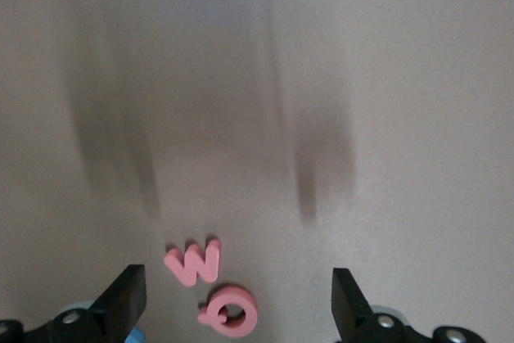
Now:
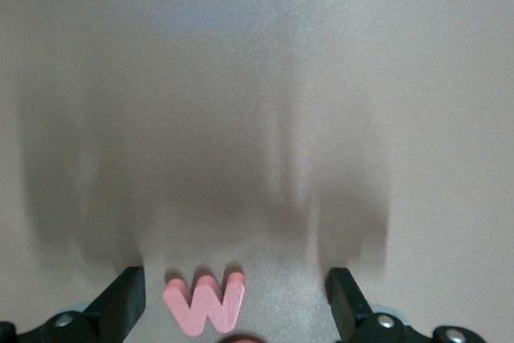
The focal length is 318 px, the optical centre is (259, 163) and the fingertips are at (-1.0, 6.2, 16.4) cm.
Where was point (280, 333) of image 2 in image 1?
[254, 275]
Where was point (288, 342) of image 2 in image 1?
[261, 282]
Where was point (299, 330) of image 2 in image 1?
[269, 269]
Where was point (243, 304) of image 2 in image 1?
[222, 259]
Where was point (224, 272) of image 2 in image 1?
[205, 240]
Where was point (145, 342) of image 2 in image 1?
[156, 295]
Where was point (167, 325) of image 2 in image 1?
[173, 281]
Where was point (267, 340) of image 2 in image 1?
[244, 284]
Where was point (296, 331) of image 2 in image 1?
[267, 270]
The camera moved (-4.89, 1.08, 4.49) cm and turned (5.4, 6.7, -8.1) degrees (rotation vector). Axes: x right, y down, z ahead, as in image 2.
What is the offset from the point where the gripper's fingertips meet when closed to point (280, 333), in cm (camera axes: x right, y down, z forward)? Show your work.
Same point in image 1: (254, 275)
Lens distortion: small
With the camera's turn undone = (254, 275) rotated by (-5.4, -6.7, 8.1) degrees = (197, 307)
Shift in x = 197 − 280 = -83 px
Pixels from centre = 197 − 259 = -62 px
Depth = (focal length × move right − pixels from centre × move ahead) / shift = (318 × (-4.89) − (-62) × 4.49) / (-83) = (-1555.02 − (-278.38)) / (-83) = -1276.64 / (-83) = 15.4 cm
Right of the camera = (x − centre x) × depth / focal length = (280 − 259) × 15.4 / 318 = 1.0 cm
Down from the camera = (y − centre y) × depth / focal length = (333 − 163) × 15.4 / 318 = 8.2 cm
Offset = (right, down, depth) − fingertips = (1.0, 8.2, 15.4) − (-1.0, 6.2, 16.4) = (2.0, 2.0, -1.0) cm
Would the fingertips close on that exact spot? no
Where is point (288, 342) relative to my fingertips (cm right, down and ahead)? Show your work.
Same point in image 1: (261, 282)
Lens distortion: small
With the camera's turn undone = (261, 282) rotated by (-5.4, -6.7, 8.1) degrees = (203, 315)
Shift in x = 203 − 288 = -85 px
Pixels from centre = 203 − 259 = -56 px
Depth = (focal length × move right − pixels from centre × move ahead) / shift = (318 × (-4.89) − (-56) × 4.49) / (-85) = (-1555.02 − (-251.44)) / (-85) = -1303.58 / (-85) = 15.3 cm
Right of the camera = (x − centre x) × depth / focal length = (288 − 259) × 15.3 / 318 = 1.4 cm
Down from the camera = (y − centre y) × depth / focal length = (342 − 163) × 15.3 / 318 = 8.6 cm
Offset = (right, down, depth) − fingertips = (1.4, 8.6, 15.3) − (-1.0, 6.2, 16.4) = (2.4, 2.4, -1.1) cm
Would the fingertips close on that exact spot? no
